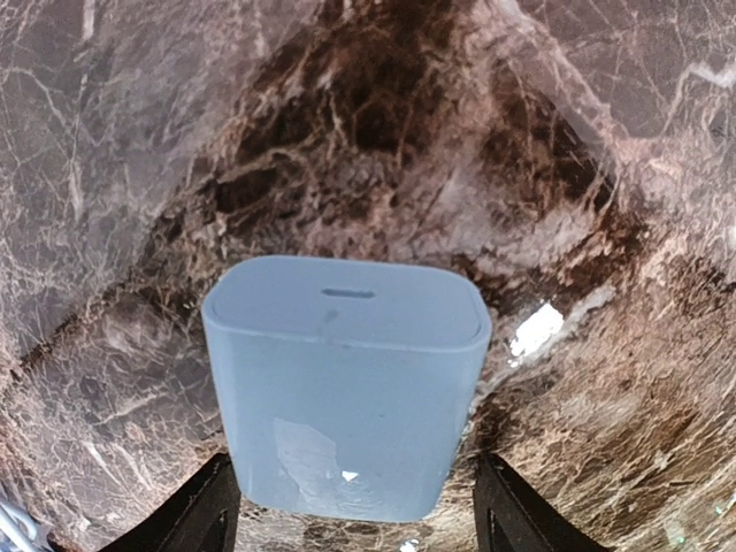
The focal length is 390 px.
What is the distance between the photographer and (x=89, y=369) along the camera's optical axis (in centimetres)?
9.2

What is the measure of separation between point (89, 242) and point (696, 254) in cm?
13.8

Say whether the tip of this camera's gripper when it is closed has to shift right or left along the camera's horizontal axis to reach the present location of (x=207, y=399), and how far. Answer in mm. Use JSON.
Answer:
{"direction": "left", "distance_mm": 38}

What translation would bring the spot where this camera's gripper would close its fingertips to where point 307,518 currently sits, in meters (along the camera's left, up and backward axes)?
(0.016, -0.025, -0.016)

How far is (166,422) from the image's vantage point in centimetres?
9.7

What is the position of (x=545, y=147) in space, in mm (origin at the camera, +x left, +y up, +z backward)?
(-33, 23, -61)

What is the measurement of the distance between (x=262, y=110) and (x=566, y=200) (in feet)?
0.19

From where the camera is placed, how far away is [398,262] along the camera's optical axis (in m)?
0.07

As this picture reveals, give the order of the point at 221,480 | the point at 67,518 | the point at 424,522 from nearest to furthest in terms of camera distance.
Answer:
the point at 221,480 → the point at 424,522 → the point at 67,518

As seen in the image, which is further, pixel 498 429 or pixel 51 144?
pixel 498 429

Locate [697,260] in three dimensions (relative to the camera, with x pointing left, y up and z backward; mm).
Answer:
(-77, 4, -66)

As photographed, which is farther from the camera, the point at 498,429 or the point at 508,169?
the point at 498,429

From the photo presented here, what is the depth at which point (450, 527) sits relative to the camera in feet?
0.35

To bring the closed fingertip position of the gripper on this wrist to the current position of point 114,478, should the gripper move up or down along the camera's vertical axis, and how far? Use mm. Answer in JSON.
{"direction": "down", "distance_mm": 24}

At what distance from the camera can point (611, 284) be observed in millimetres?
70

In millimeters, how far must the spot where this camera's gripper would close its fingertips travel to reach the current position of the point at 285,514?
37

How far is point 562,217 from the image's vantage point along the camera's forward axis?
2.60 inches

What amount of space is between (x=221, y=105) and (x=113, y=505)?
0.532ft

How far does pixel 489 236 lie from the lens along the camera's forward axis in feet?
0.23

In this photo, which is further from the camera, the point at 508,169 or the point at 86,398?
the point at 86,398

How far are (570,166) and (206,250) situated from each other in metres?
0.07

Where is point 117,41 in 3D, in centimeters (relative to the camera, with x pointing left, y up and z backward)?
(4.7, 4.6, -5.8)

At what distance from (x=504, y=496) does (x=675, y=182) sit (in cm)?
7.6

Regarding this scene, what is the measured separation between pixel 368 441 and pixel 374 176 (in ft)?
0.14

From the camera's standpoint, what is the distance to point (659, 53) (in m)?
0.05

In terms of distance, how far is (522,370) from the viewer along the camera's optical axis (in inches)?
3.15

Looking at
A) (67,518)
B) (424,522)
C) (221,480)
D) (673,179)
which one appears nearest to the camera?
(673,179)
